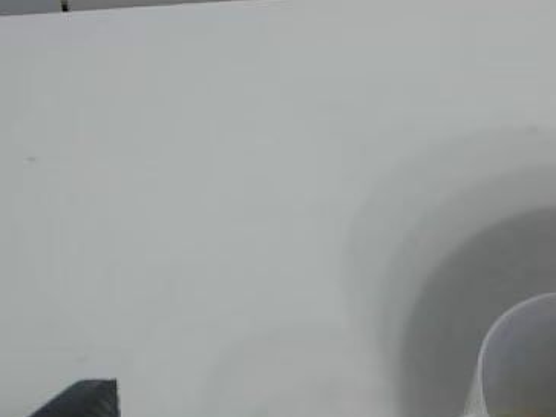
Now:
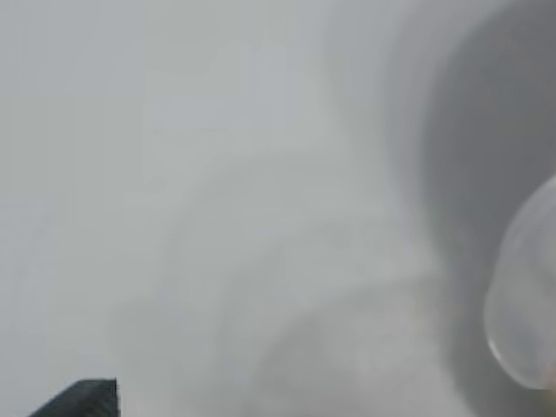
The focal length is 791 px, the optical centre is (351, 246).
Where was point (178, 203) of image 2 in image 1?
[222, 350]
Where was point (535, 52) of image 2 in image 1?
[501, 268]
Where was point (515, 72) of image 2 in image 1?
[483, 283]
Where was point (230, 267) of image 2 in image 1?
[251, 405]
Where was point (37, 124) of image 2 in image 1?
[132, 273]
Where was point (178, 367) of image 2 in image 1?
out of view
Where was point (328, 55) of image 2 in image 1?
[348, 248]
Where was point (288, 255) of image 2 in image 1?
[293, 403]
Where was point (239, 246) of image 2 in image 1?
[260, 390]
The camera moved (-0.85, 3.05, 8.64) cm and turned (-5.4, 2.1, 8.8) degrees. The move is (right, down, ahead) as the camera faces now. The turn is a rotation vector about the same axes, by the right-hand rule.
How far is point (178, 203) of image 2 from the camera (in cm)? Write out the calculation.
Same point in image 1: (222, 350)
Lens distortion: small
Without the rotation = (222, 350) rotated by (5.4, -2.1, -8.8) degrees = (205, 296)
Disparity in y = 296 - 203 = 93 px
Pixels from centre = 296 - 246 = 50 px
Depth = (focal length · move down - pixels from centre · move ahead) / disparity = (791 · 3.05 - 50 · 8.64) / 93 = (2412.55 - 432) / 93 = 1980.55 / 93 = 21.3 cm
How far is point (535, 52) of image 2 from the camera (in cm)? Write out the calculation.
Same point in image 1: (501, 268)
Lens distortion: small
Without the rotation = (501, 268) rotated by (5.4, -2.1, -8.8) degrees = (468, 173)
Disparity in y = 173 - 52 = 121 px
Pixels from centre = 173 - 246 = -73 px
Depth = (focal length · move down - pixels from centre · move ahead) / disparity = (791 · 3.05 - (-73) · 8.64) / 121 = (2412.55 - (-630.72)) / 121 = 3043.27 / 121 = 25.2 cm
